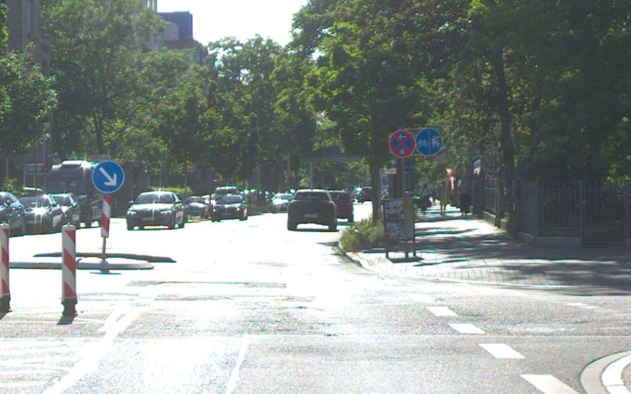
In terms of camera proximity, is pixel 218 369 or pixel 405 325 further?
pixel 405 325

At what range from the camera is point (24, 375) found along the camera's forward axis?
15.6 m

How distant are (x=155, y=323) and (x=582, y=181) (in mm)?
29236

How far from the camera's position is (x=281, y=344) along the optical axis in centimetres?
1885

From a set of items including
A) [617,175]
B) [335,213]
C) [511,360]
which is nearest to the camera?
[511,360]

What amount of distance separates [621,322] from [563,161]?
95.1ft

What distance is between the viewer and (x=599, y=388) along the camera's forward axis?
15.1m

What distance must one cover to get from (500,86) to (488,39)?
19.0ft

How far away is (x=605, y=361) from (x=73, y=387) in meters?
4.90

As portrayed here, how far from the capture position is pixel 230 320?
21915 mm

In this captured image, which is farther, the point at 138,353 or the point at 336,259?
the point at 336,259

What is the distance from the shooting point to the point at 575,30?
46957mm

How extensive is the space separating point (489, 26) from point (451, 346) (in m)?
38.9

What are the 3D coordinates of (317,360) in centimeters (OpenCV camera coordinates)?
(1, 136, 1723)

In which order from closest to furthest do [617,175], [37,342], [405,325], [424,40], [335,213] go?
[37,342]
[405,325]
[617,175]
[424,40]
[335,213]

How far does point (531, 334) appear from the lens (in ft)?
66.8

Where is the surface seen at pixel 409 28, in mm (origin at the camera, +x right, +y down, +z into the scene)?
(2885, -5153, 62926)

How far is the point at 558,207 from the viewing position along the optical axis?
148 ft

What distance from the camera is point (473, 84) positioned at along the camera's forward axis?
56638 mm

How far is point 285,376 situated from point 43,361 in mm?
2321

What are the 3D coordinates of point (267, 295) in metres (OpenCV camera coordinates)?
(-0.64, 1.28, 26.79)

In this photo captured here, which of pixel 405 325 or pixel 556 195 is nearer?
pixel 405 325

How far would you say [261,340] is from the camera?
19164 millimetres
